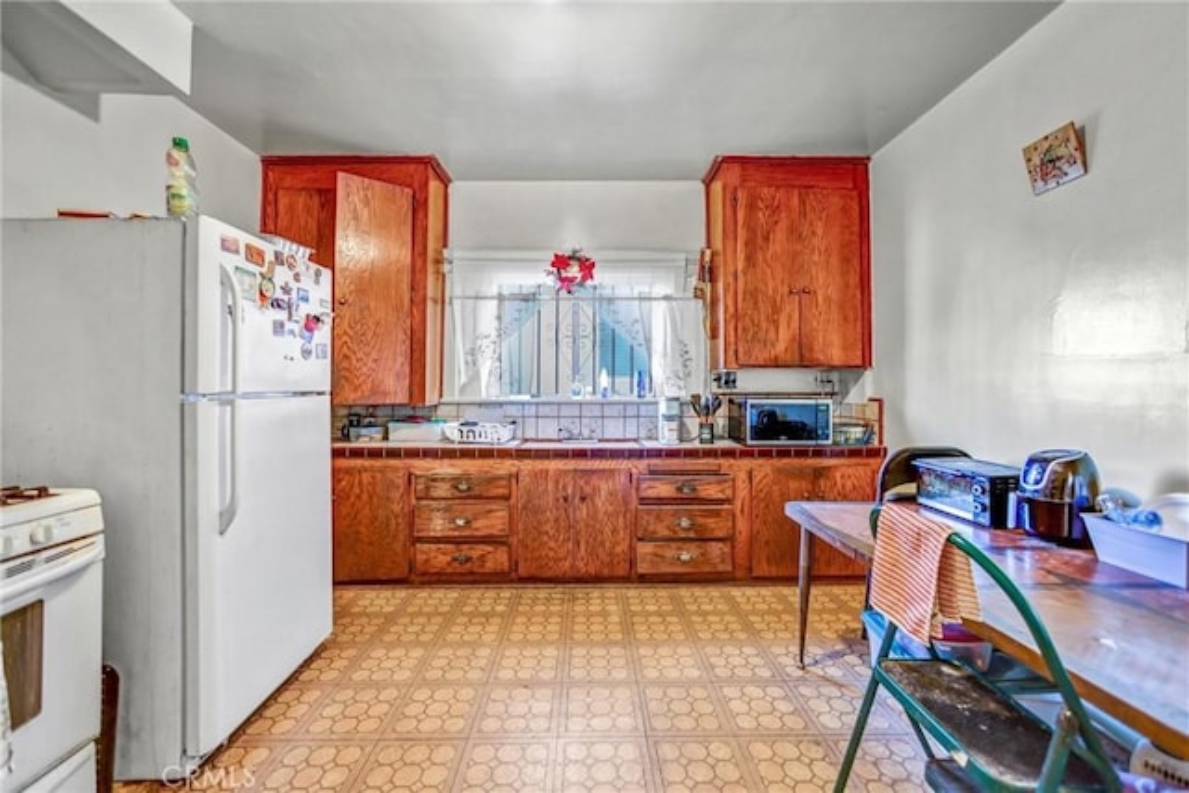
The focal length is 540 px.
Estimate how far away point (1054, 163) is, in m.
1.88
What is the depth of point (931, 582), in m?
1.15
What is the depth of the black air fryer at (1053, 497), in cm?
150.8
